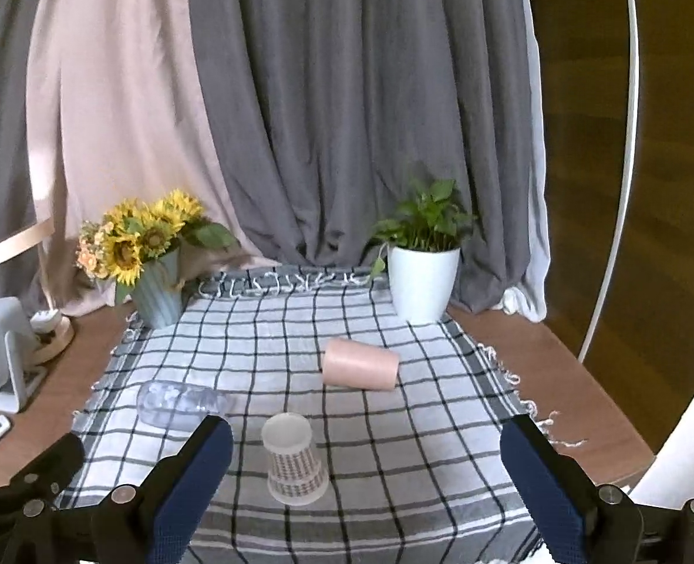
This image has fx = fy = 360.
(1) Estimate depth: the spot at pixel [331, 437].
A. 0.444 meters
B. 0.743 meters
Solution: A
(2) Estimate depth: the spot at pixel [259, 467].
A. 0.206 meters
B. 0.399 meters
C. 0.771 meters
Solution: B
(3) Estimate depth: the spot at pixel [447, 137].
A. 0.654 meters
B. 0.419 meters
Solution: A
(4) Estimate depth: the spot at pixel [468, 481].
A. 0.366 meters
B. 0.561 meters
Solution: A
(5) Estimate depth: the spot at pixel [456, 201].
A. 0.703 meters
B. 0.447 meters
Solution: A
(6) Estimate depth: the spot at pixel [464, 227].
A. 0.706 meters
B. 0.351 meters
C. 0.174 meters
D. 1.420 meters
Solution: A
